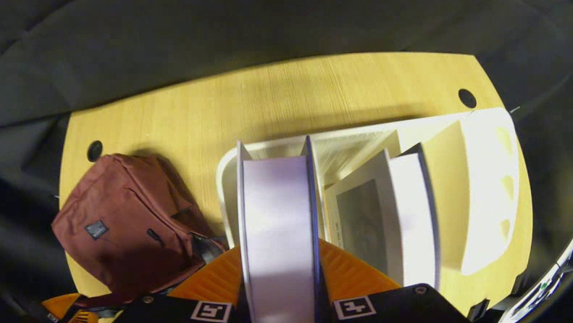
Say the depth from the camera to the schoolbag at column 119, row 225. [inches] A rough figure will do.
The depth is 11 inches.
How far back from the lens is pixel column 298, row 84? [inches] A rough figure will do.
I'd say 16 inches.
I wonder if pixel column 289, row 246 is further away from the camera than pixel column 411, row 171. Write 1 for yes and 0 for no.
0
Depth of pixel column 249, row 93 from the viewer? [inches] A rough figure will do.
Around 16 inches.
